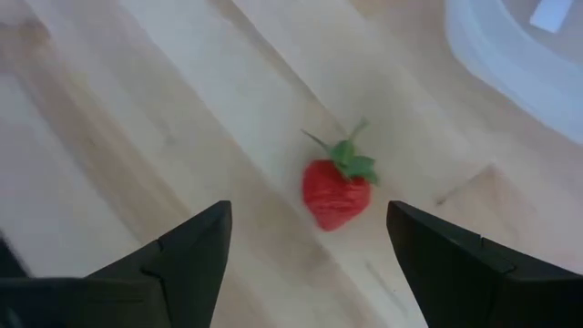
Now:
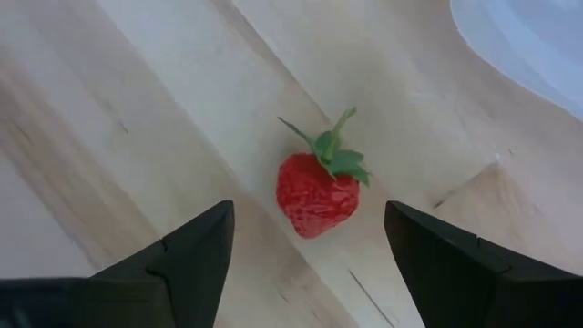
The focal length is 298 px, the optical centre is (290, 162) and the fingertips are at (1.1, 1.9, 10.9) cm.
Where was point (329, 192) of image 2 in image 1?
[346, 191]
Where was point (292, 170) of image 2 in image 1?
[315, 173]
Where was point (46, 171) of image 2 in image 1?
[111, 178]
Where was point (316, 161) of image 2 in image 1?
[334, 166]
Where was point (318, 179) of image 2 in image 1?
[336, 181]
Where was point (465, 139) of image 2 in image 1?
[464, 145]
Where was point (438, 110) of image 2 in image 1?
[439, 120]
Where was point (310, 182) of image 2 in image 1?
[329, 183]
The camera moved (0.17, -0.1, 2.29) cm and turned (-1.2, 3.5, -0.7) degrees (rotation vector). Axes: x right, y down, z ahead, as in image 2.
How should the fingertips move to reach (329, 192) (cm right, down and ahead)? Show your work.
In image 1: (346, 191)
Lens distortion: small
With the camera's turn undone = (346, 191) rotated by (1.2, -3.5, 0.7) degrees = (327, 185)
Shift in y = 185 - 192 = -7 px, too small to triangulate
Depth ≈ 10.4 cm
Right of the camera = (x - centre x) × depth / focal length = (329 - 290) × 10.4 / 298 = 1.4 cm
Down from the camera = (y - centre y) × depth / focal length = (192 - 162) × 10.4 / 298 = 1.0 cm
Offset = (right, down, depth) - fingertips = (1.4, 1.0, 10.4) - (1.1, 1.9, 10.9) = (0.3, -0.9, -0.5) cm
Between the fingers? yes
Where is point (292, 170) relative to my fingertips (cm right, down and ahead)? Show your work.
In image 1: (315, 173)
Lens distortion: small
With the camera's turn undone = (315, 173) rotated by (1.2, -3.5, 0.7) degrees = (297, 167)
Shift in x = 297 - 292 = 5 px, too small to triangulate
Depth ≈ 10.8 cm
Right of the camera = (x - centre x) × depth / focal length = (292 - 290) × 10.8 / 298 = 0.1 cm
Down from the camera = (y - centre y) × depth / focal length = (170 - 162) × 10.8 / 298 = 0.3 cm
Offset = (right, down, depth) - fingertips = (0.1, 0.3, 10.8) - (1.1, 1.9, 10.9) = (-1.0, -1.6, -0.1) cm
Between the fingers? maybe
